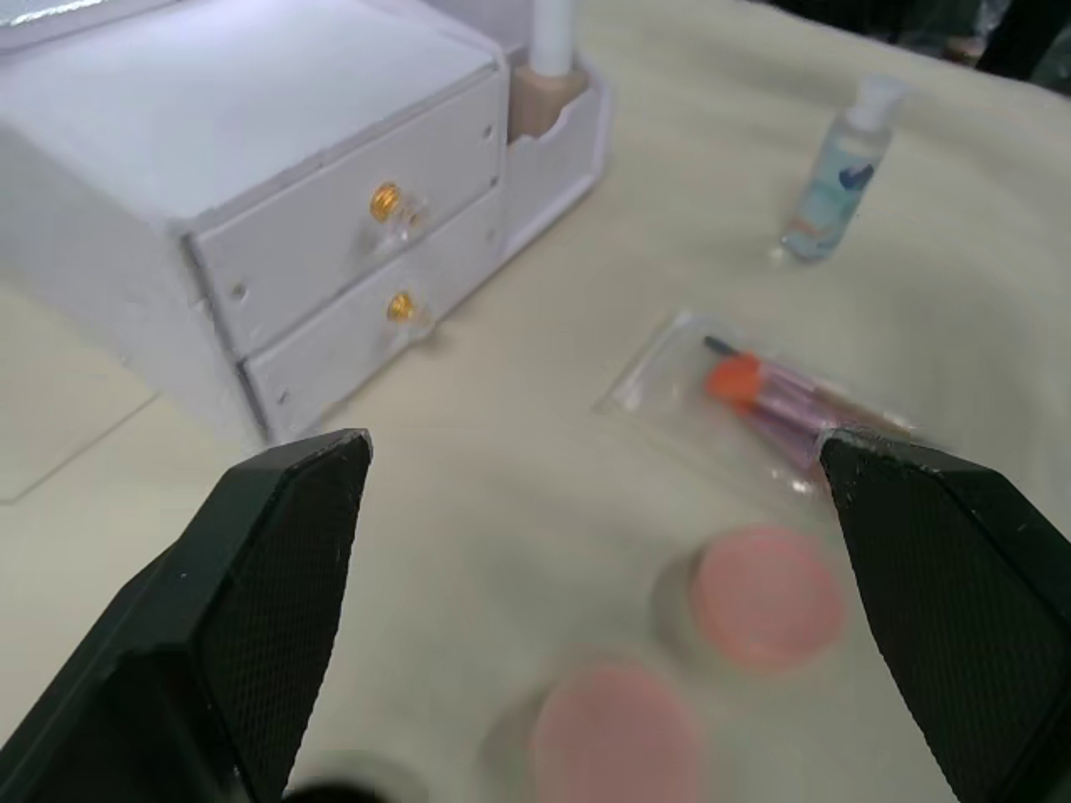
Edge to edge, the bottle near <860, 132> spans 3 cm.
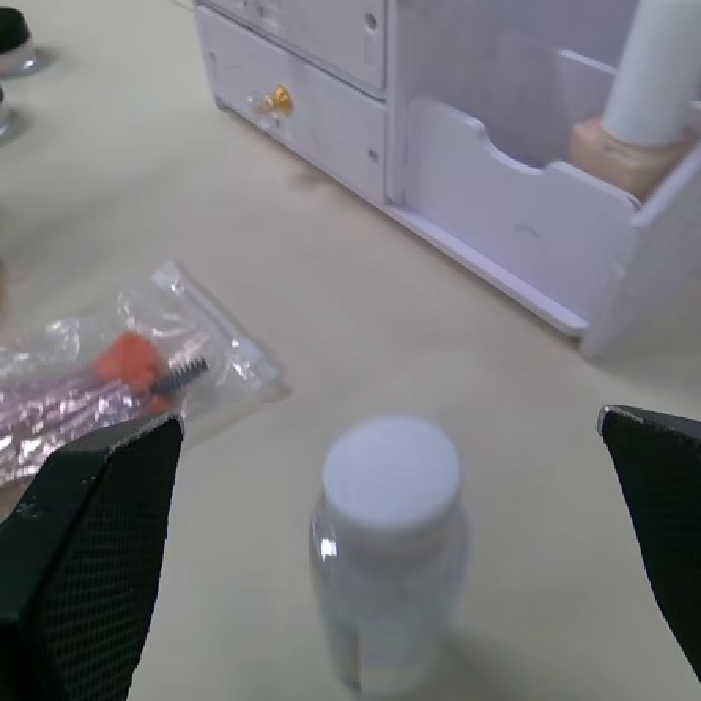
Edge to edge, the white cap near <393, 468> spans 2 cm.
